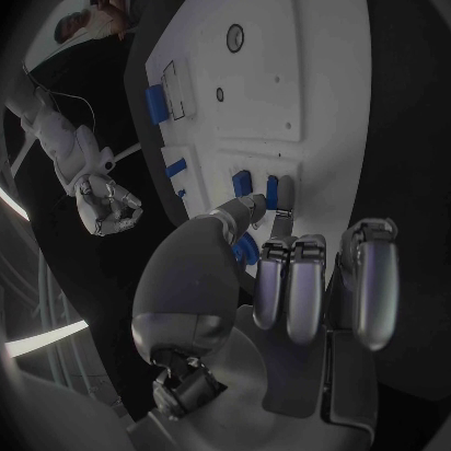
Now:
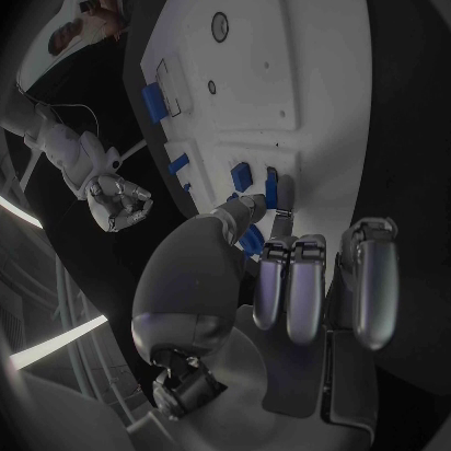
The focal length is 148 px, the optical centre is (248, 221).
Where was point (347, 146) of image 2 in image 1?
[346, 158]
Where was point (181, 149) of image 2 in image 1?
[179, 154]
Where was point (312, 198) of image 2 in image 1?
[310, 208]
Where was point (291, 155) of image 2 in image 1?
[293, 166]
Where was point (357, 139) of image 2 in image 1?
[355, 153]
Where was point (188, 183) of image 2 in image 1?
[183, 189]
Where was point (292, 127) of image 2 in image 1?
[297, 138]
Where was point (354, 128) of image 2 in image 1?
[352, 143]
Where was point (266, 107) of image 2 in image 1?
[273, 118]
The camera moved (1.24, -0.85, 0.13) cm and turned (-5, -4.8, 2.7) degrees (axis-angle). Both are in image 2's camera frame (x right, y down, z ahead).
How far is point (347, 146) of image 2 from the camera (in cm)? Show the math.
Same point in image 1: (346, 158)
Lens distortion: too large to triangulate
Depth ≈ 8.5 cm
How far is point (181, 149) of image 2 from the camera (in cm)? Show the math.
Same point in image 1: (179, 154)
Lens distortion: too large to triangulate
Depth ≈ 24.9 cm
